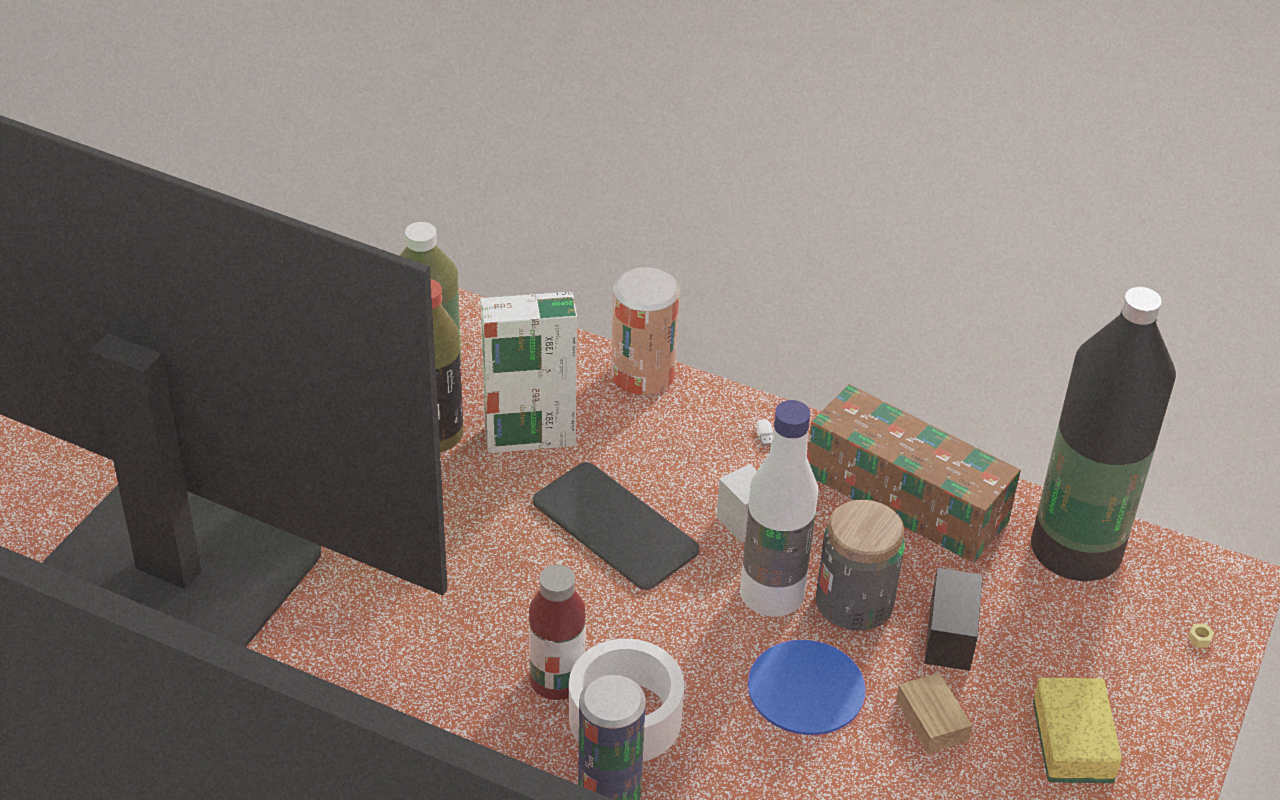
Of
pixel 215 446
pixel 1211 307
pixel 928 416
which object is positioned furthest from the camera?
pixel 1211 307

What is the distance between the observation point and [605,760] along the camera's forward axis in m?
1.598

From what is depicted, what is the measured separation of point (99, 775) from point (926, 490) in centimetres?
83.1

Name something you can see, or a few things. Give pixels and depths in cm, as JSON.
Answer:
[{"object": "bottle", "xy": [780, 518], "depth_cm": 173.7}, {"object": "phone", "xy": [616, 525], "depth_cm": 189.2}]

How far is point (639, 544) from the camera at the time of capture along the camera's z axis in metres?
1.876

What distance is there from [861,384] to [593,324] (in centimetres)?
42.0

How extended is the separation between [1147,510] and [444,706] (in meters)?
1.384

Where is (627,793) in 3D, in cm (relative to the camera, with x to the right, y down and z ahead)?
(-1.0, 32.3, 163.6)

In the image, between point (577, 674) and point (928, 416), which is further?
point (928, 416)

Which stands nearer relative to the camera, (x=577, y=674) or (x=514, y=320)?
(x=577, y=674)

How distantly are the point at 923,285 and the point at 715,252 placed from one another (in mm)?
334

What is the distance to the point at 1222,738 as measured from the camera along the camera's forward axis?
68.54 inches

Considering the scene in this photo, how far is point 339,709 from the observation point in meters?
1.177

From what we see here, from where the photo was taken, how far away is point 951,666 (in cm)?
178.7

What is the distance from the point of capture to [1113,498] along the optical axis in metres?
1.793

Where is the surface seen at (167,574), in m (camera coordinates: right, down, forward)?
(-0.430, 0.159, 1.813)

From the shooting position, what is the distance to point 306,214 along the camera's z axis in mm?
3227

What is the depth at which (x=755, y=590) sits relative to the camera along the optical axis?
1812 millimetres
